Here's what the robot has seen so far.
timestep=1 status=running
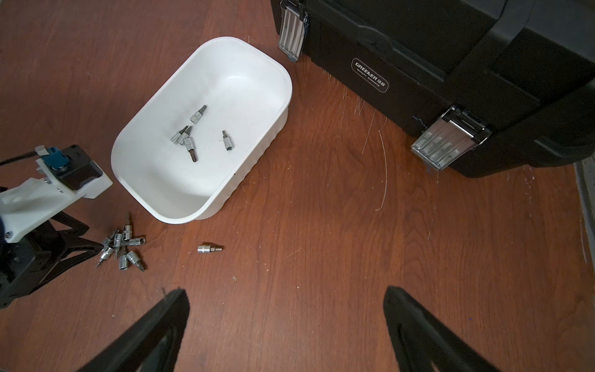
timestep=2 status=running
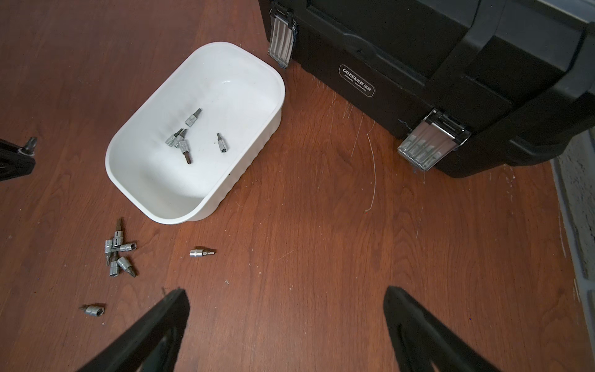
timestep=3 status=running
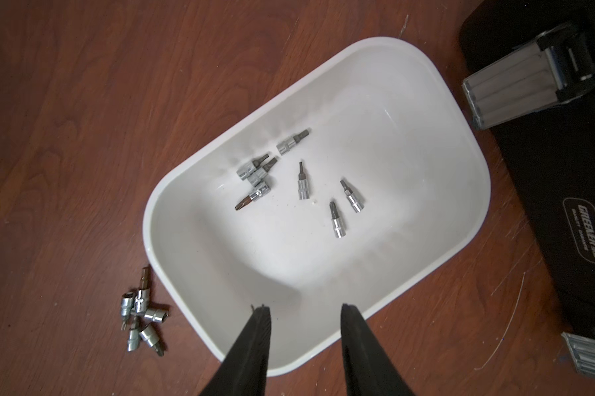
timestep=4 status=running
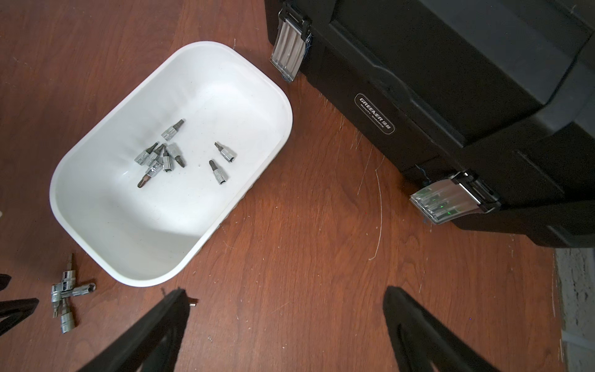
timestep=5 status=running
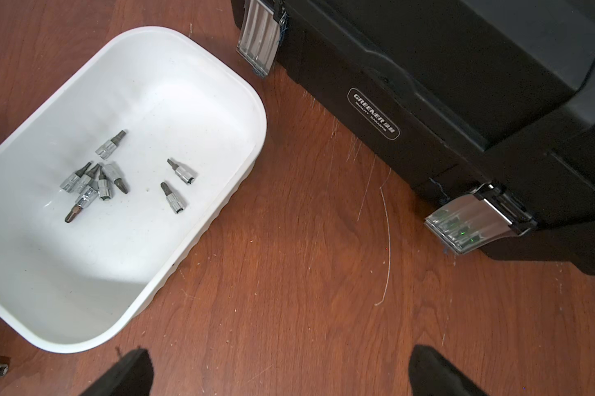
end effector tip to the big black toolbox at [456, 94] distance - 186 mm.
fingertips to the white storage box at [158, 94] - Left by 140 mm; up by 57 mm; forward by 259 mm.
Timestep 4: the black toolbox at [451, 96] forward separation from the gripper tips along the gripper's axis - 119 mm.
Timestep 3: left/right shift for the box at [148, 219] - Left by 116 mm.
